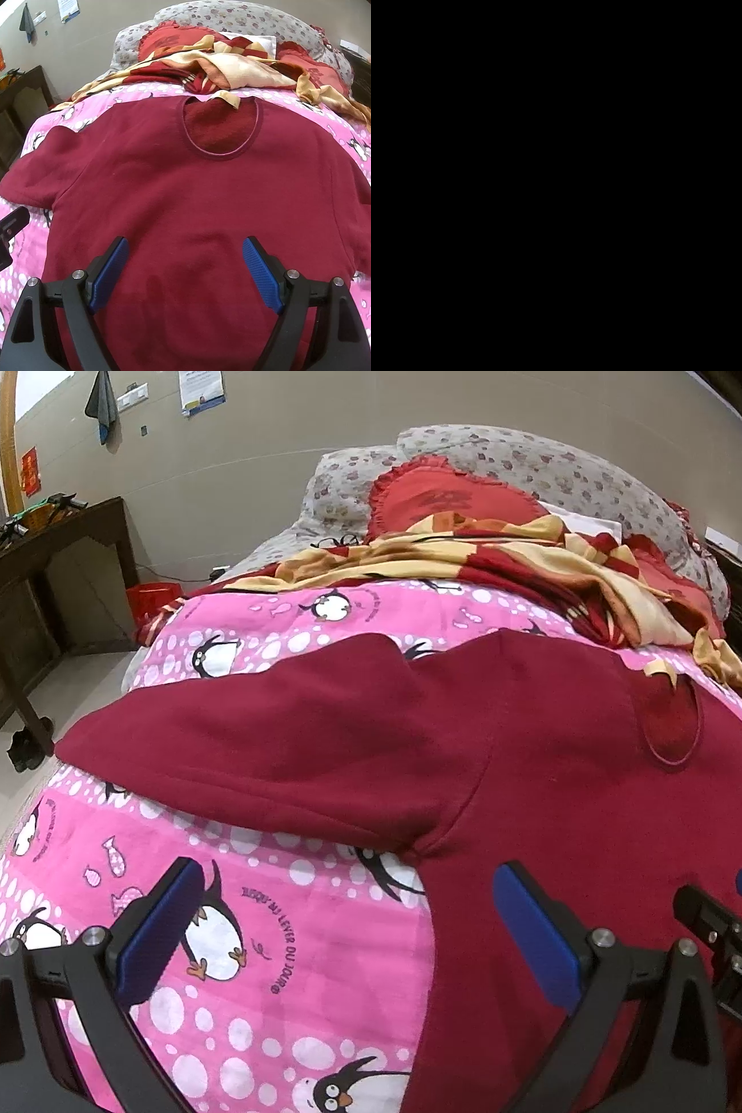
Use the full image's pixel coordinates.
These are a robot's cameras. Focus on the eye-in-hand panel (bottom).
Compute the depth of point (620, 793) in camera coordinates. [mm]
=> 196 millimetres
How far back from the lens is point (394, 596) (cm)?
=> 30.2 centimetres
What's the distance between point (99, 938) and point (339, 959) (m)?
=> 0.118 metres
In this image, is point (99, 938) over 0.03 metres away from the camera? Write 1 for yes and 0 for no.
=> 1
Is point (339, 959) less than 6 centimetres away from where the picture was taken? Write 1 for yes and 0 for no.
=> 0
